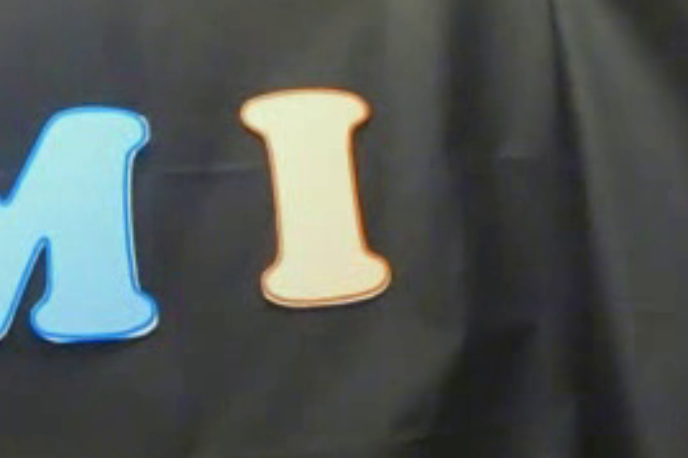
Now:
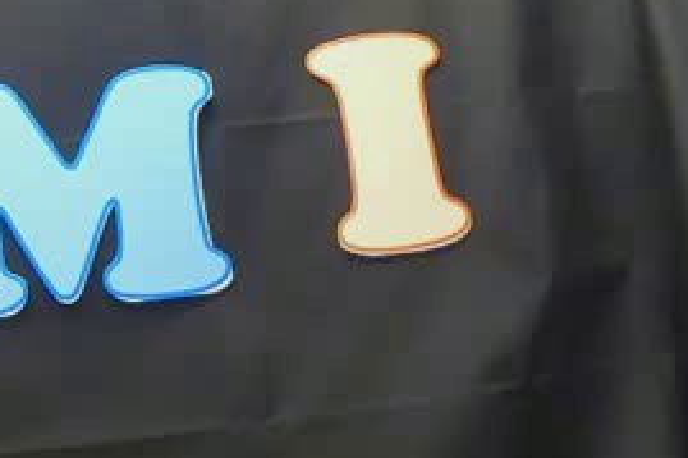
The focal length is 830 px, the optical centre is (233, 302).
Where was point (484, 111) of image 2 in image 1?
[408, 170]
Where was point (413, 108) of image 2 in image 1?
[340, 165]
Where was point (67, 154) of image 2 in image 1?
[2, 190]
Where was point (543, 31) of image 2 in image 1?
[469, 96]
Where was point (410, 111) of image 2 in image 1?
[337, 167]
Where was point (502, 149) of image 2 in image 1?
[423, 208]
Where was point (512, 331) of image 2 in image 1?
[425, 384]
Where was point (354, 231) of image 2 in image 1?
[277, 282]
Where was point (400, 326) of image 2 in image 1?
[317, 376]
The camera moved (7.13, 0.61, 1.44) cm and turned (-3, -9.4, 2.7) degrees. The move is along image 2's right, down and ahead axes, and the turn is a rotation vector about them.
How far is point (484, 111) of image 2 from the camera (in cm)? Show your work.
In image 1: (408, 170)
Lens distortion: too large to triangulate
Depth ≈ 98.4 cm
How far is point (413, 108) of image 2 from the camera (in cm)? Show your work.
In image 1: (340, 165)
Lens distortion: too large to triangulate
Depth ≈ 97.7 cm
